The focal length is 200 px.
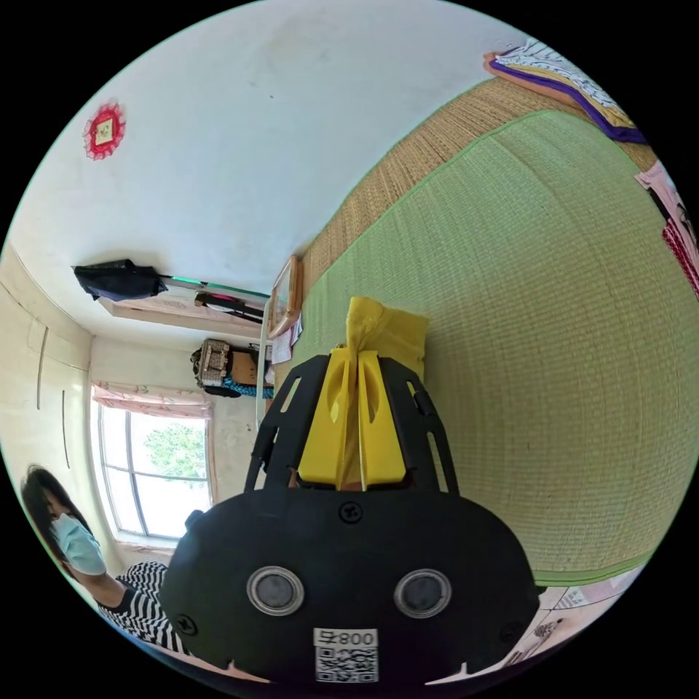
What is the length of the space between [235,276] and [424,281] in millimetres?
1225

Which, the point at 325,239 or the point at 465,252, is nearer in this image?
the point at 465,252

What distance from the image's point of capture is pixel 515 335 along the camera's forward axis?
22.6 cm

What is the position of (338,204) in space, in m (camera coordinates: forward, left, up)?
(0.725, 0.058, 0.624)

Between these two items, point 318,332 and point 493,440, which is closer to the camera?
point 493,440

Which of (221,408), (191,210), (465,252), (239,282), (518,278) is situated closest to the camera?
(518,278)

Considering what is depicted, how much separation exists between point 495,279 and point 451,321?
0.326 feet

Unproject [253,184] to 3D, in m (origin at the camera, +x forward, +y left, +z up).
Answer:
(0.576, 0.389, 0.660)

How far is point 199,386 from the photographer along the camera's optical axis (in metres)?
2.16

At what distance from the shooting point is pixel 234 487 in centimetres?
243.1

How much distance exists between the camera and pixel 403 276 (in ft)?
1.38

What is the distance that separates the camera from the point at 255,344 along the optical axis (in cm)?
241.0

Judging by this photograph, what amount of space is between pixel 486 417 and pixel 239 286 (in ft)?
4.94

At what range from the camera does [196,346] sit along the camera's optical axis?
7.687 feet

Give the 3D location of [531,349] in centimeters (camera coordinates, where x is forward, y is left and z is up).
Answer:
(20.7, -23.3, 0.5)

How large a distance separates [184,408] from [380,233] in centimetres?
326.5

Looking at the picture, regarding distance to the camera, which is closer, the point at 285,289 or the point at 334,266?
the point at 334,266

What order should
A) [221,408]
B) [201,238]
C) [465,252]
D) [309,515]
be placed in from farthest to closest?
[221,408]
[201,238]
[465,252]
[309,515]

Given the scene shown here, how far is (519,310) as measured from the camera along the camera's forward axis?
222 mm

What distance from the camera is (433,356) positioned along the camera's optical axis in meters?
0.34

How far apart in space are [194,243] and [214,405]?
8.282 feet

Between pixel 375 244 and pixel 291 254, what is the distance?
67.6 centimetres

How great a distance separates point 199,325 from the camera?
6.110 ft
